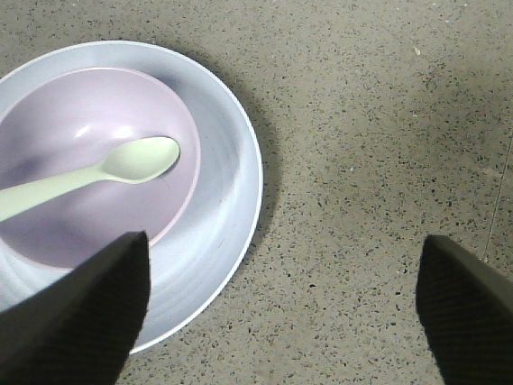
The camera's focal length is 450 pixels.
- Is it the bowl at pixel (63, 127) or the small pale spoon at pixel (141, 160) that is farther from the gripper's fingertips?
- The bowl
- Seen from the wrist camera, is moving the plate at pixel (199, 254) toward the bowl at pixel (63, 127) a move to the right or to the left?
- Left
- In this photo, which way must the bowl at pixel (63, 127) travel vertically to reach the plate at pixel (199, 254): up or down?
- Down
